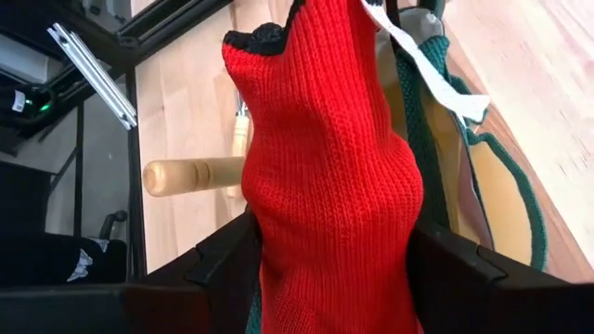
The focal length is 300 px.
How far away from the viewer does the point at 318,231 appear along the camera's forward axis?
79 millimetres

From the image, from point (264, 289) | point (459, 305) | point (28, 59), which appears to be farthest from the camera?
point (28, 59)

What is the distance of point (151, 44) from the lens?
17.70 inches

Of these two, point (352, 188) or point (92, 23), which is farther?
point (92, 23)

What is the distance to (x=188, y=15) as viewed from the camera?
0.426 m

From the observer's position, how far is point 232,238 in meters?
0.078

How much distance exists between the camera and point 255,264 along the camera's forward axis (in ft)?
0.303

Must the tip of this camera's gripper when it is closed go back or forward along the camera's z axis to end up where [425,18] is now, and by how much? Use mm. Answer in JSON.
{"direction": "forward", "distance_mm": 18}

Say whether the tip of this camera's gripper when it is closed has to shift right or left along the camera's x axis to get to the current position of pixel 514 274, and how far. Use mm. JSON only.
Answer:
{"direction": "right", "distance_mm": 32}

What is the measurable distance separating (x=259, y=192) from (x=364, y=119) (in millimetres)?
37

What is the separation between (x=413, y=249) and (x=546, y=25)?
270 mm

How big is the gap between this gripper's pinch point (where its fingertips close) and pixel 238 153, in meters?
0.236

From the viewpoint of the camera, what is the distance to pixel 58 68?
2.462 metres

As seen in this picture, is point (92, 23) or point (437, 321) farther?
point (92, 23)

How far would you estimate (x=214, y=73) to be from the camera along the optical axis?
1.291ft

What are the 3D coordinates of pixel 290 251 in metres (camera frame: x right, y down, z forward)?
(-0.004, 0.024, 0.087)

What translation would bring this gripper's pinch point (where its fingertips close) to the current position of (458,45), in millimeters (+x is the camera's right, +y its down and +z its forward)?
(129, -129, 161)

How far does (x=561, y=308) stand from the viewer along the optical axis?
0.145ft

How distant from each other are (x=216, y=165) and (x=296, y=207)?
0.292 ft

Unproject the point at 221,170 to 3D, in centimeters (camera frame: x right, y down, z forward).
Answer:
(-4.4, 0.1, 16.0)

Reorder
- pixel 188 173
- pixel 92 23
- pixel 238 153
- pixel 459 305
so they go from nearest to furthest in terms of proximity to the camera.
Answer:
pixel 459 305, pixel 188 173, pixel 238 153, pixel 92 23

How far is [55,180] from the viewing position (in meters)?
2.030

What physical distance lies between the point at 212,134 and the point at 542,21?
0.343 metres

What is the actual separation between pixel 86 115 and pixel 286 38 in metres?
2.521

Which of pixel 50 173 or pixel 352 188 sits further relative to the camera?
pixel 50 173

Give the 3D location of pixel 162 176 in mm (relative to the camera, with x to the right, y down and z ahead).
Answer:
(-64, 4, 135)

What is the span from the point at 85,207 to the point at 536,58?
7.265 ft
